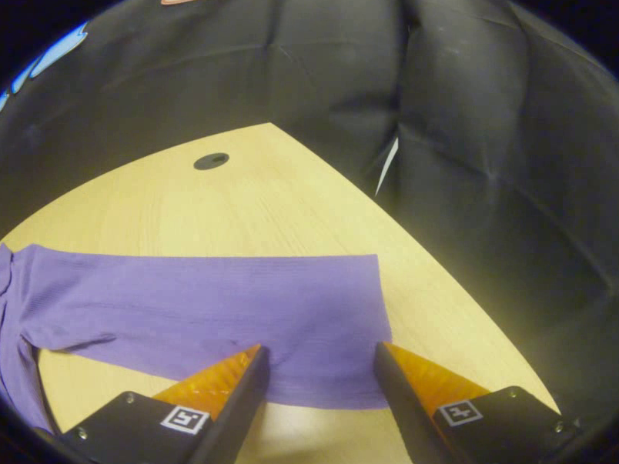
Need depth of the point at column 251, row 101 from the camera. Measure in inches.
Around 18.3 inches
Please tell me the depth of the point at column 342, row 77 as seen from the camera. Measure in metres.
Around 0.416 metres
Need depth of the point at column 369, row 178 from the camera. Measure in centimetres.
Around 60.2 centimetres
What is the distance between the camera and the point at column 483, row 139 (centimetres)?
Around 29.7 centimetres
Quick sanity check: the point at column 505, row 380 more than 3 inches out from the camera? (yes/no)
Yes
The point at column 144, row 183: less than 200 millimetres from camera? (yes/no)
No
